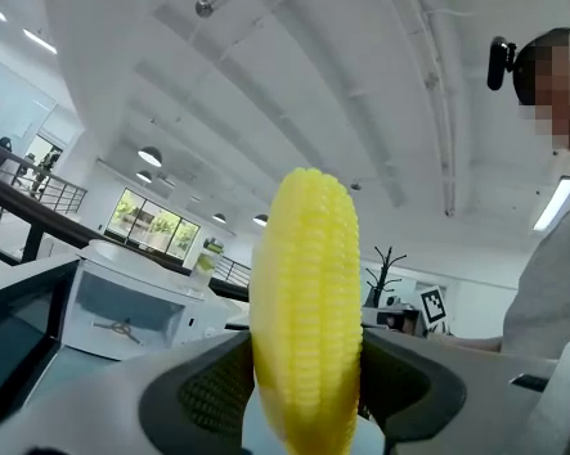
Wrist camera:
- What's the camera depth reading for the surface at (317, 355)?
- approximately 0.07 metres
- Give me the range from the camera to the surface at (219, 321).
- approximately 0.52 metres
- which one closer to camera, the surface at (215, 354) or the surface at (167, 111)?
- the surface at (215, 354)
